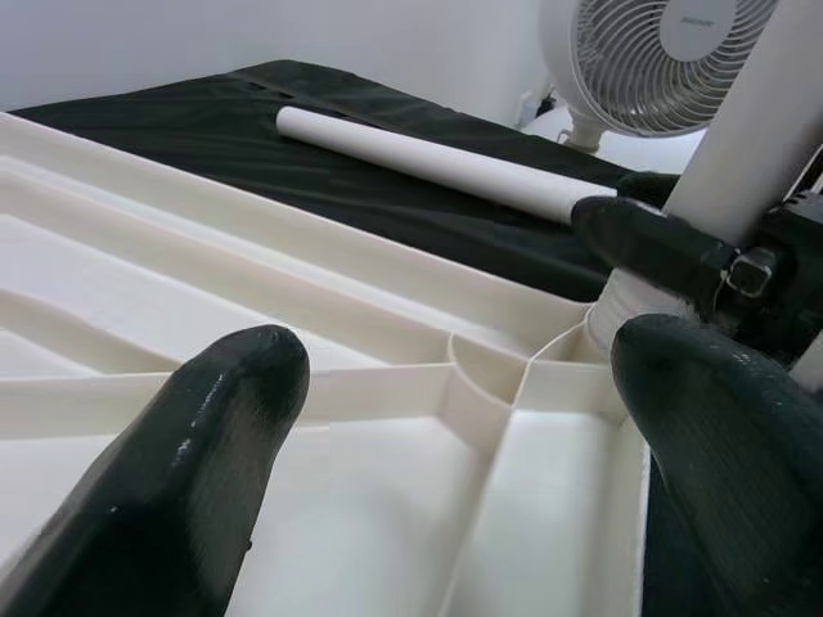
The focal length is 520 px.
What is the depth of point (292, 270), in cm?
29.1
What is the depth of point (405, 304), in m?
0.275
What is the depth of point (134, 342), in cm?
22.0
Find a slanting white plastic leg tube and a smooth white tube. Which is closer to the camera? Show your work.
Slanting white plastic leg tube: pixel (761, 140), depth ~ 16.7 cm
Smooth white tube: pixel (535, 192), depth ~ 37.7 cm
Comparison: 16.7 < 37.7
Closer: slanting white plastic leg tube
